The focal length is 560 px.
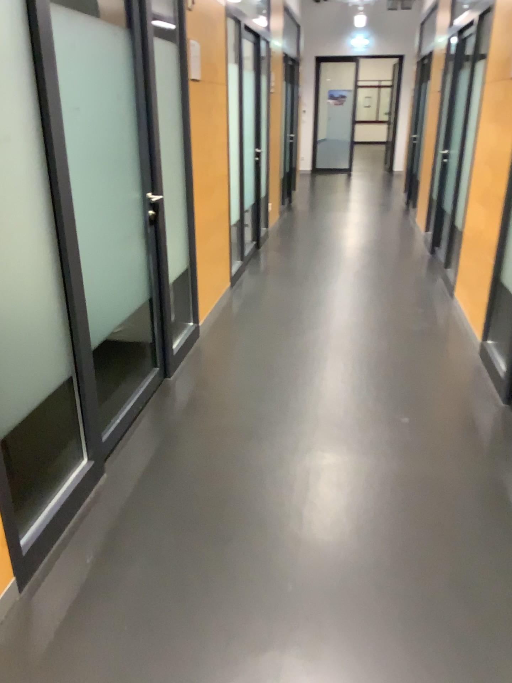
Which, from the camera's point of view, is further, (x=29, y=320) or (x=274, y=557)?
(x=274, y=557)

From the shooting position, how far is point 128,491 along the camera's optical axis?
2.27 metres

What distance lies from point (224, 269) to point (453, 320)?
5.57ft

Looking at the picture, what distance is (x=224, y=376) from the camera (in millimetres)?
3203

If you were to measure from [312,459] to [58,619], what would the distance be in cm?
119

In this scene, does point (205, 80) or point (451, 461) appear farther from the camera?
point (205, 80)

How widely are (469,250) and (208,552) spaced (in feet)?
9.58

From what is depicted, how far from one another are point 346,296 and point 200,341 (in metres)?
1.45

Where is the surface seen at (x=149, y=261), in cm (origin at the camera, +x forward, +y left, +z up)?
(287, 54, 37)

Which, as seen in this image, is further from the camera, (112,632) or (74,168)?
(74,168)

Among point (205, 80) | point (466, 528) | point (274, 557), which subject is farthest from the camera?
point (205, 80)

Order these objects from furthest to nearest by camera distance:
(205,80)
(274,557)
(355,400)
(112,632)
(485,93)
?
(485,93), (205,80), (355,400), (274,557), (112,632)

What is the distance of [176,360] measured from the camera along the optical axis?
11.1ft

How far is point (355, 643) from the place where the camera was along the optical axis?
63.7 inches

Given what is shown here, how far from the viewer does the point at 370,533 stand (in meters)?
2.03

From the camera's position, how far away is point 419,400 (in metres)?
2.94

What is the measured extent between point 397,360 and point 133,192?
5.98 feet

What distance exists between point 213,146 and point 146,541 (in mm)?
2466

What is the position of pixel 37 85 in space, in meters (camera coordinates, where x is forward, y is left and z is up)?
(1.73, 0.67, 0.77)

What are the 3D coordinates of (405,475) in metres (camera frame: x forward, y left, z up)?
(2.36, -0.63, -0.59)

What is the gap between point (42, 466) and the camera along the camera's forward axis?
231cm

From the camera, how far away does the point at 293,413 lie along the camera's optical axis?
111 inches

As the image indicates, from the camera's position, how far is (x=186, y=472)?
93.9 inches
